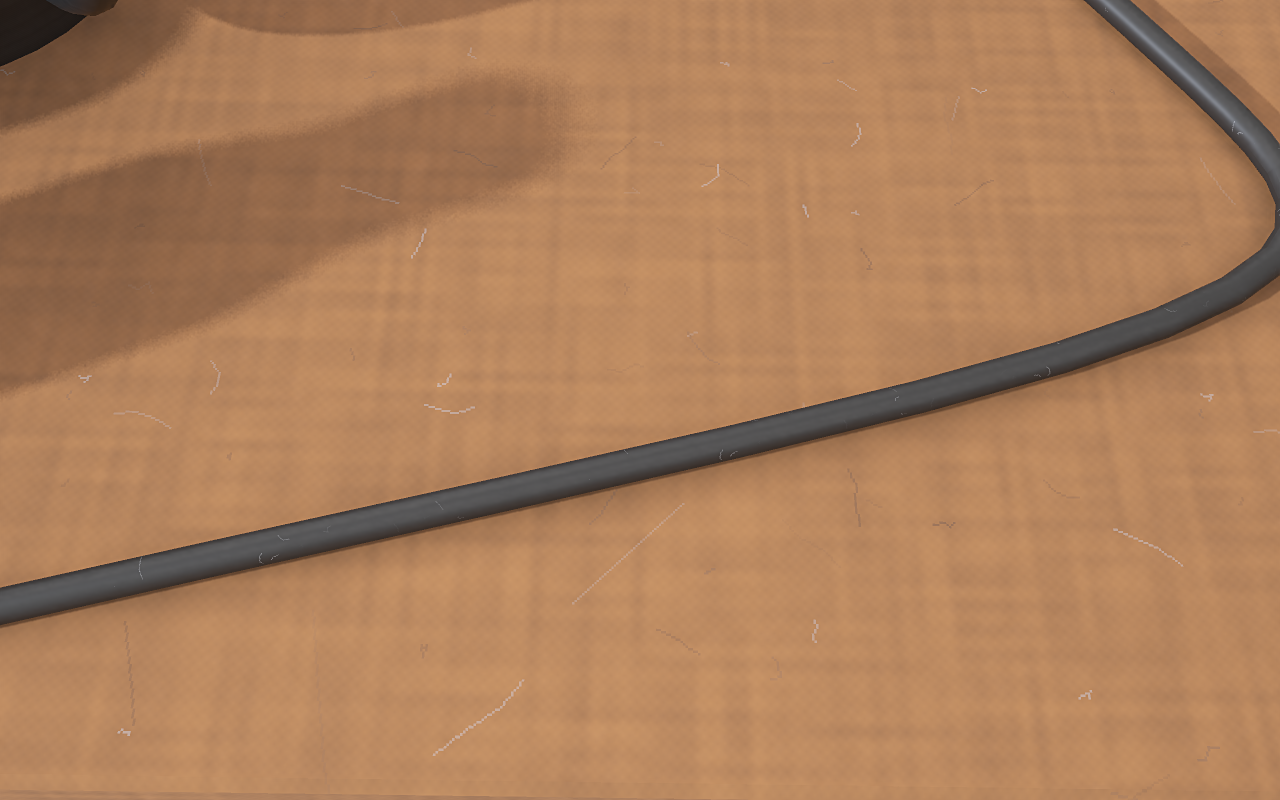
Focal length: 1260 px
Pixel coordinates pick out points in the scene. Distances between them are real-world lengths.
The straight-line distance between the point at 109,583 and the point at 485,498 is 64 millimetres.
Comparing the point at 12,246 and the point at 109,583, the smaller distance from the camera belongs to the point at 109,583.
In this image, the depth of the point at 123,593 is roughly 211 millimetres.
The camera is separated from the point at 161,462 by 227 millimetres.
The actual distance between the point at 123,593 and the point at 990,361 is close to 158 millimetres.
